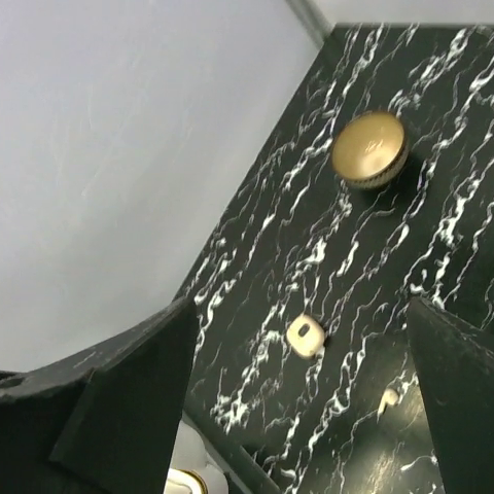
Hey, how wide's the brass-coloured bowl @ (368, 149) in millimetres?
107 millimeters
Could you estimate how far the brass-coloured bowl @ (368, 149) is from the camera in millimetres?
556 millimeters
